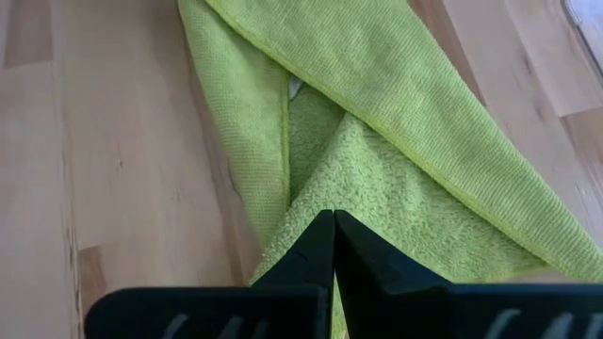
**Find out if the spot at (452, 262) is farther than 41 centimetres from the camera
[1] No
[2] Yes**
1

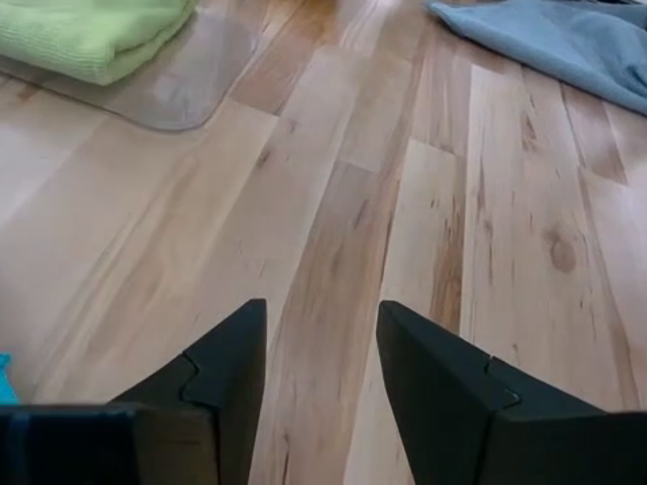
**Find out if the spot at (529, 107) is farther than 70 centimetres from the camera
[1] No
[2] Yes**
1

